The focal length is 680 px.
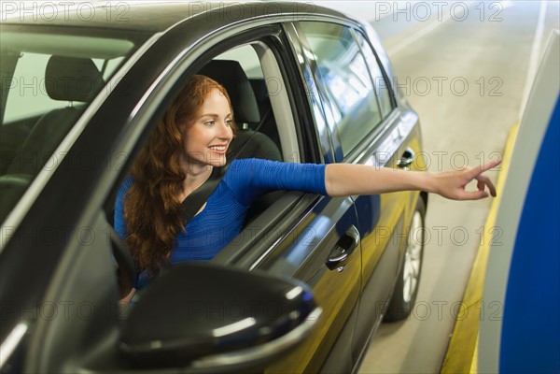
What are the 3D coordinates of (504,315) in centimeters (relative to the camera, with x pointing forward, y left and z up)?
(148, -49, -28)

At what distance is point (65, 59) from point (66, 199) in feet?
2.11

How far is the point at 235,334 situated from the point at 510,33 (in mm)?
16175

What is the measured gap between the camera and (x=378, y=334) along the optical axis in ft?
10.9

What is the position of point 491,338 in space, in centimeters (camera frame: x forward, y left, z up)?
(151, -47, -33)

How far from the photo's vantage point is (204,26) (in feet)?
5.63

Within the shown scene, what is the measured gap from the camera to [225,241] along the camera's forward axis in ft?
6.48

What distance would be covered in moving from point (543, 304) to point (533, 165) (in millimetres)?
337

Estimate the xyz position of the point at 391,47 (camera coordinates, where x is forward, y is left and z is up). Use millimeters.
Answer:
(13570, -2223, 2781)

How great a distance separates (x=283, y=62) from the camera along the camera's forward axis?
2152 millimetres

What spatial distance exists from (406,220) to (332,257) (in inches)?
42.9

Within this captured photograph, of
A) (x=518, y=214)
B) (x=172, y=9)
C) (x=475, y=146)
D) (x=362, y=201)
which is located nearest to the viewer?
(x=518, y=214)

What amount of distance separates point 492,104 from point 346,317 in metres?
7.13

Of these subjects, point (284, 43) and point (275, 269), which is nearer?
point (275, 269)

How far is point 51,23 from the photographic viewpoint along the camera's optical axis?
1.84 meters

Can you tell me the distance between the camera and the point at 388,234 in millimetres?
2598

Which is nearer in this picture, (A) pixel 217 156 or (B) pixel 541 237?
(B) pixel 541 237

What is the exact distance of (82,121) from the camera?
1.40m

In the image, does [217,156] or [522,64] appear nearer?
[217,156]

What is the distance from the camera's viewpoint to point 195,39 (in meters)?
1.63

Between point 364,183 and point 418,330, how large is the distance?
161 centimetres

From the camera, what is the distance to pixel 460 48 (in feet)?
44.3

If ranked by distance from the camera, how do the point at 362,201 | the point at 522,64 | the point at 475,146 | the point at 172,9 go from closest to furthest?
the point at 172,9 → the point at 362,201 → the point at 475,146 → the point at 522,64
